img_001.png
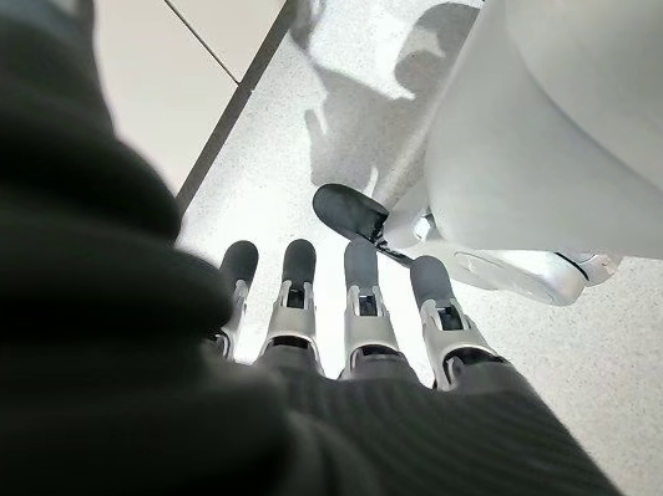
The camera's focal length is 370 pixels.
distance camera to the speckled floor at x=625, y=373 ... 20.4 inches
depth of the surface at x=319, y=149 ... 21.0 inches
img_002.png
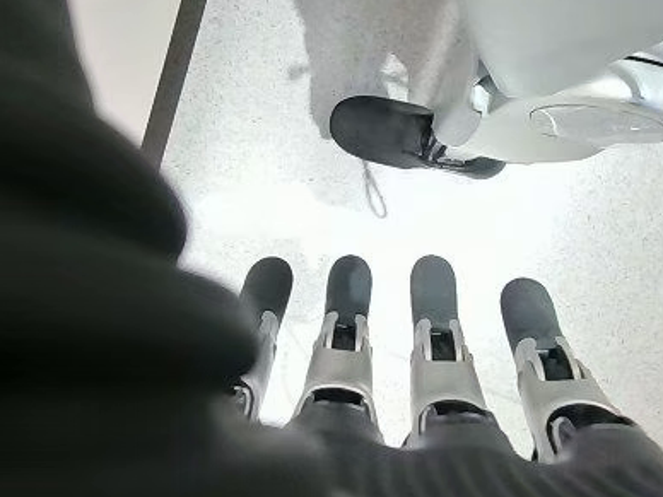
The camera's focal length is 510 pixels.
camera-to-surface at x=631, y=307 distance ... 20.1 inches
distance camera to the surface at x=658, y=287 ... 19.9 inches
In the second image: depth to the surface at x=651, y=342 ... 20.2 inches
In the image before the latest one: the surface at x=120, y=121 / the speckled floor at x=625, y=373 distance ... 26.1 inches
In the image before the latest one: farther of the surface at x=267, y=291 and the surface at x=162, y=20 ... The surface at x=267, y=291
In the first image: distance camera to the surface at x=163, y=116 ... 14.0 inches
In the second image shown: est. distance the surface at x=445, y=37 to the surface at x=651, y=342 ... 14.9 inches
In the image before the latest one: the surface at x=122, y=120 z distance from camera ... 12.2 inches
